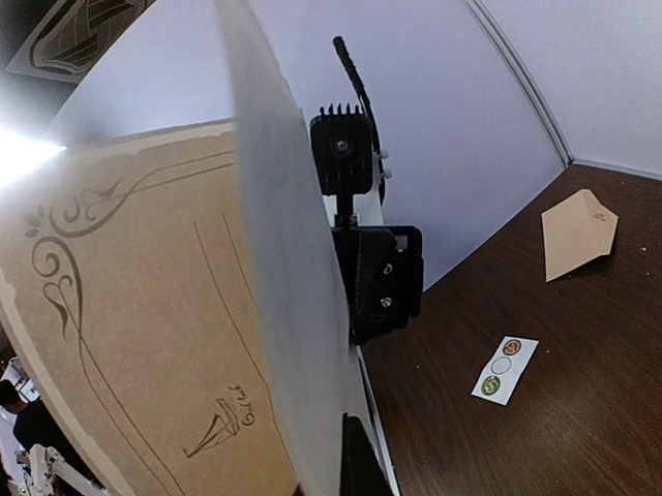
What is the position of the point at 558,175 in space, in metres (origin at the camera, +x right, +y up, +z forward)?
(0.567, 0.180, 0.760)

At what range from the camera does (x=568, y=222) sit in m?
0.587

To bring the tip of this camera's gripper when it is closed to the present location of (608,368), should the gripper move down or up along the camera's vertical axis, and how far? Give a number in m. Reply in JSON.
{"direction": "down", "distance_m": 0.103}

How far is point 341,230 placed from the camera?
21.0 cm

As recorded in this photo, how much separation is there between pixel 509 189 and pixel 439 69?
13.52 inches

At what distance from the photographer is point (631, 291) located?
38.4cm

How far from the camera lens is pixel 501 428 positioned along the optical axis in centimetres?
39.2

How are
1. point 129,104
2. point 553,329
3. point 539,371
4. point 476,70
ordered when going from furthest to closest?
point 476,70 > point 129,104 > point 553,329 > point 539,371

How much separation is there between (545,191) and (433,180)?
0.283 m

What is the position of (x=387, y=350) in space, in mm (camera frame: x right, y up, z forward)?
(109, -222, 713)

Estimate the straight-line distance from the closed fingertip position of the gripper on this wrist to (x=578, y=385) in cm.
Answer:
42.8

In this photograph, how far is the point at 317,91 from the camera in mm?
699

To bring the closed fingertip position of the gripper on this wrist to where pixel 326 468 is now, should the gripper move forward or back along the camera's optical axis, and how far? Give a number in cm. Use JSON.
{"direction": "back", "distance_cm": 2.7}

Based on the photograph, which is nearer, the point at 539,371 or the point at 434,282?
the point at 539,371

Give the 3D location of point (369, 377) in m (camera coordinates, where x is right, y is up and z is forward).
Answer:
(0.069, -0.267, 0.676)

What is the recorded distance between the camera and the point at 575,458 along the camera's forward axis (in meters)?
0.284

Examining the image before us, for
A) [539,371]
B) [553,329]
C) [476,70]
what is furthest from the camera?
[476,70]

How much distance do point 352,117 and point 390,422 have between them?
0.517 metres

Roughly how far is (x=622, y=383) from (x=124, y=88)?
40.69 inches

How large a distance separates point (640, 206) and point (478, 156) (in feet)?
1.311

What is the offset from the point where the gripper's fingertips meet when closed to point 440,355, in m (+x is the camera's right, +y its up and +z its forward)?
(0.186, -0.144, 0.500)

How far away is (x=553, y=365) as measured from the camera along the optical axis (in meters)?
0.408

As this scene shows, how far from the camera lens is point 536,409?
375mm

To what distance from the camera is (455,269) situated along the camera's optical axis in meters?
0.775

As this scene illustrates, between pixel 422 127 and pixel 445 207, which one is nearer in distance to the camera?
pixel 422 127

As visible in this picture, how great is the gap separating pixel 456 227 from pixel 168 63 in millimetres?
771
